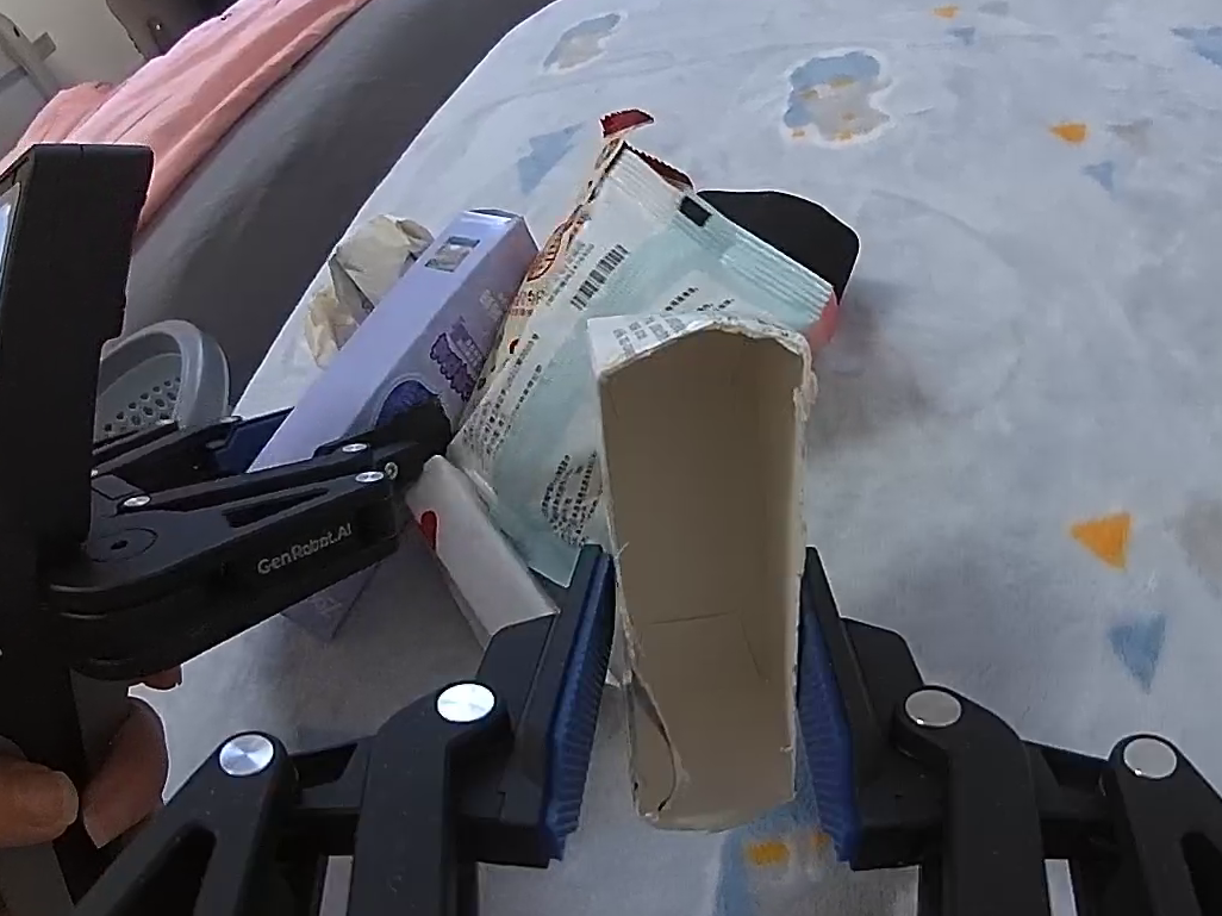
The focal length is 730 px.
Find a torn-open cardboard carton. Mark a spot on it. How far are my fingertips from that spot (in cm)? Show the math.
Where the fingertips would meet: at (706, 586), depth ≈ 12.9 cm
Torn-open cardboard carton: at (710, 575), depth ≈ 9.3 cm
Forward = object depth - fingertip depth = 9.3 - 12.9 = -3.6 cm
Right of the fingertips ≈ 0.0 cm
Down from the fingertips ≈ -1.2 cm
Straight-line distance = sqrt(forward^2 + right^2 + down^2) = sqrt((-3.6)^2 + 0.0^2 + (-1.2)^2) = 3.8 cm
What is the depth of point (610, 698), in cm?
16.7
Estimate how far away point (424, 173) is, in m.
0.38
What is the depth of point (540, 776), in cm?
6.9
